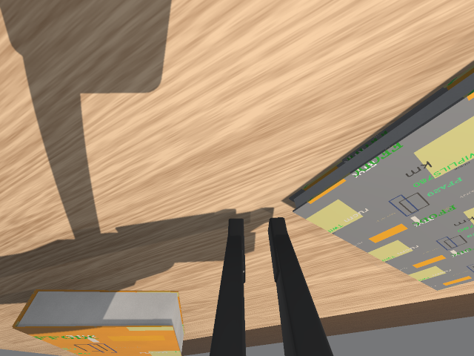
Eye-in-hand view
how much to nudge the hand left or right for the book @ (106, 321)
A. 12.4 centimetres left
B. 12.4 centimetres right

A. 12.4 centimetres left

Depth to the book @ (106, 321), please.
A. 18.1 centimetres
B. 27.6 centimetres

A. 18.1 centimetres

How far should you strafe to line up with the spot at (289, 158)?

1.3 centimetres right

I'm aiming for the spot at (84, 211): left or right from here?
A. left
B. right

A. left

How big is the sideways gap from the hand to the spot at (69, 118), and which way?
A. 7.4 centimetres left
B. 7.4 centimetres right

A. 7.4 centimetres left

